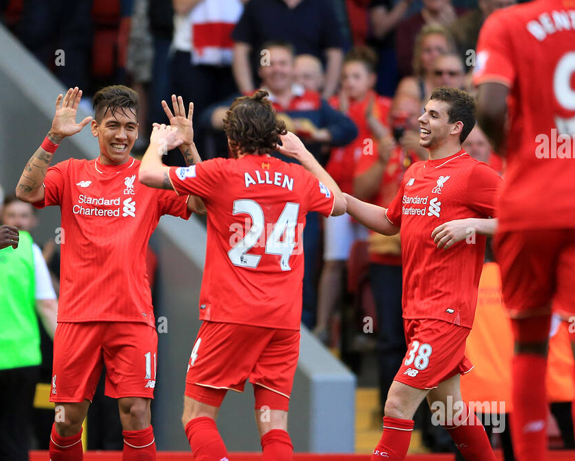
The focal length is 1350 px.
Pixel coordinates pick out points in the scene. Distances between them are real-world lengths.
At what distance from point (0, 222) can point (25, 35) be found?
3.95 metres

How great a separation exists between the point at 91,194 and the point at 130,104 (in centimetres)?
56

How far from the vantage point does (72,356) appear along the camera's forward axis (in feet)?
24.5

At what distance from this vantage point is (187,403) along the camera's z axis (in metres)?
7.32

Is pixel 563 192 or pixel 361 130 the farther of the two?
pixel 361 130

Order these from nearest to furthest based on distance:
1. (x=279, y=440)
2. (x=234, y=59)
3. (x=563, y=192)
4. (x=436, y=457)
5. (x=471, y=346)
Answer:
(x=563, y=192)
(x=279, y=440)
(x=471, y=346)
(x=436, y=457)
(x=234, y=59)

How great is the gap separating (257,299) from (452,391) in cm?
124

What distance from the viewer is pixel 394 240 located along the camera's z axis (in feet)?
36.7

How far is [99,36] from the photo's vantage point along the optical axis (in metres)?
13.9

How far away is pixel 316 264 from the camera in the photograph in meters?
12.3

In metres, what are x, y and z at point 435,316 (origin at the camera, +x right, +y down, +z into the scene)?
(0.81, 0.47, 7.37)

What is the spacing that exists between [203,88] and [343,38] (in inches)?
61.7

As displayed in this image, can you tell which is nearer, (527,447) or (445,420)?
(527,447)

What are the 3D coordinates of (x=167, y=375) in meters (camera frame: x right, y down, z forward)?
(-1.06, 1.28, 11.82)

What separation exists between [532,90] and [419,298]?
2.17 meters

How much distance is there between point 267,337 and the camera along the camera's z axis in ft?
24.0

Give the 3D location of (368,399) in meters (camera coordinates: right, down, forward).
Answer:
(0.76, 1.57, 12.53)

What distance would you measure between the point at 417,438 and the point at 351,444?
47.4 inches

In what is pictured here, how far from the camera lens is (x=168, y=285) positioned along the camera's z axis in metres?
12.0

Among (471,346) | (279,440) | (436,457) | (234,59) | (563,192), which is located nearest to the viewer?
(563,192)

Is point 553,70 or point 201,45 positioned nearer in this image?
point 553,70

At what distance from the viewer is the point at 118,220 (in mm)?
7588

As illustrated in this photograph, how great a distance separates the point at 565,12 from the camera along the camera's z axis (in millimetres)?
5577
